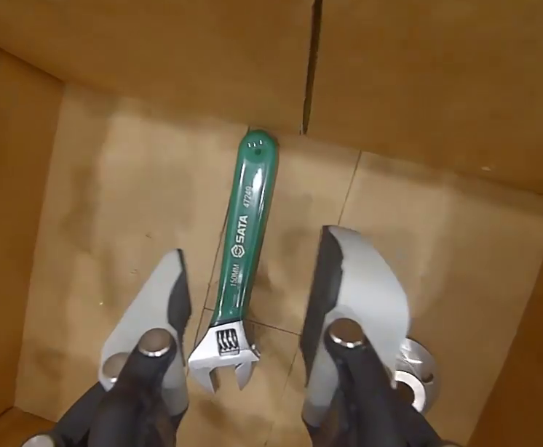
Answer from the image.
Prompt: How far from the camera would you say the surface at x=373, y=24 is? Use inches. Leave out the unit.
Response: 2.9

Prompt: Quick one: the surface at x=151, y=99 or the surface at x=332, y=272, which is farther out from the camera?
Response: surface at x=151, y=99

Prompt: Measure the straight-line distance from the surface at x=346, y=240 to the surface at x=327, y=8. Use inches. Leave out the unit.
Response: 2.3

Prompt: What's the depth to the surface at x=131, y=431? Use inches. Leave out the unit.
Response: 2.4

